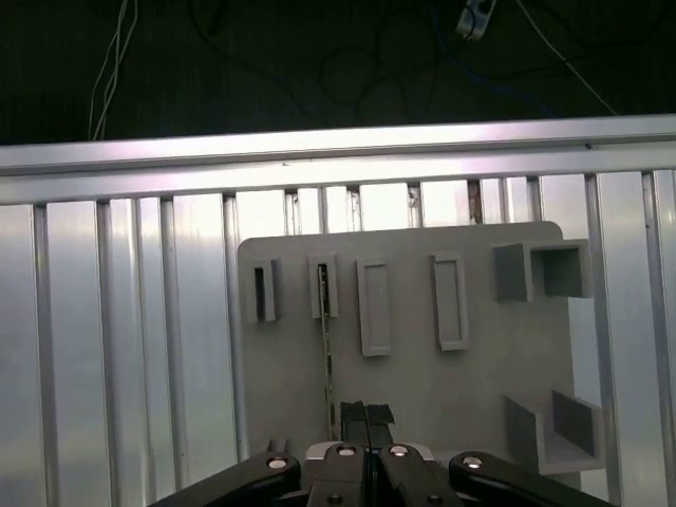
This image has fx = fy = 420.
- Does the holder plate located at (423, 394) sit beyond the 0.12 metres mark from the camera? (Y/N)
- Y.
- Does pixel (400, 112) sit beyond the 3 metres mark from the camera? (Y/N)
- N.
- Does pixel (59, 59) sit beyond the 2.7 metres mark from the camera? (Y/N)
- N.
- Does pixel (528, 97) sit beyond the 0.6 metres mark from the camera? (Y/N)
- Y.
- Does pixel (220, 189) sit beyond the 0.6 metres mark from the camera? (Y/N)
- N.
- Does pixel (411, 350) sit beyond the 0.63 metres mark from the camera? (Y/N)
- N.
